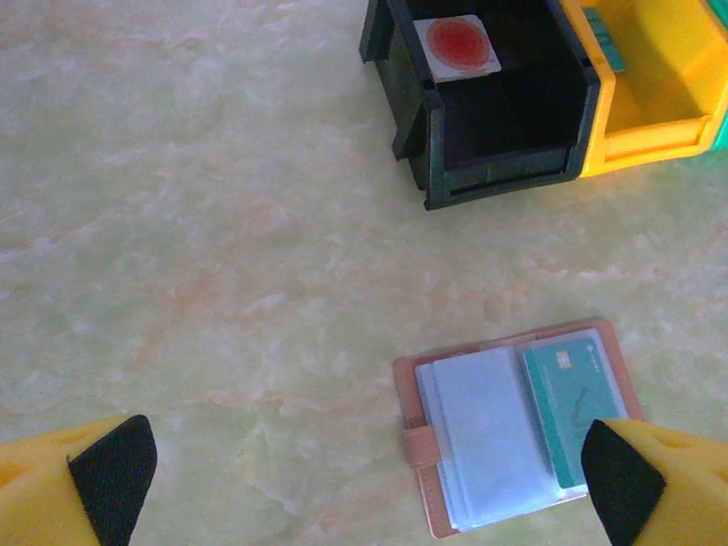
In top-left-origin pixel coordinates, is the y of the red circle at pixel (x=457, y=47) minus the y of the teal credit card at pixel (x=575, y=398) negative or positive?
negative

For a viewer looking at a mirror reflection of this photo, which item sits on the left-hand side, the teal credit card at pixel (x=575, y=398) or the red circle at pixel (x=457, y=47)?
the teal credit card

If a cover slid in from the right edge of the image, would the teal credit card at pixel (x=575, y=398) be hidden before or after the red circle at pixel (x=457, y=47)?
before

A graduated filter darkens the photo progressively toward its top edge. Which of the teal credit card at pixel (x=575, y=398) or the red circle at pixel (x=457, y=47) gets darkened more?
the red circle

